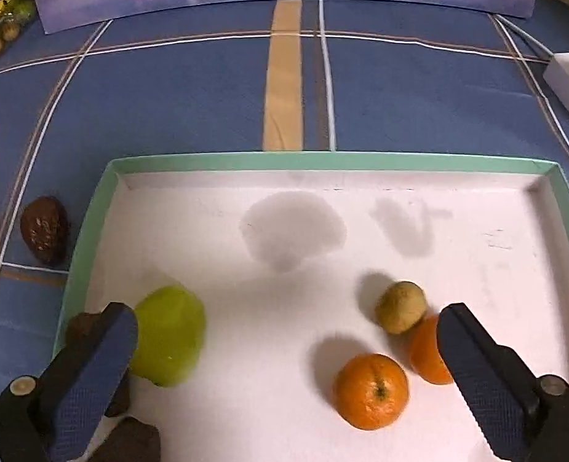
the surface at (165, 181) distance to camera:
8.8 inches
spatial distance the surface at (243, 427) to the surface at (545, 349):
6.7 inches
camera depth of the surface at (545, 349):
6.7 inches
farther from viewpoint the surface at (478, 193) vs the surface at (173, 407):
the surface at (478, 193)
d(the surface at (535, 101), the surface at (478, 193)):
5.1 inches
nearer of the surface at (243, 427) and the surface at (535, 101):
the surface at (243, 427)
the surface at (117, 196) depth value:
8.6 inches
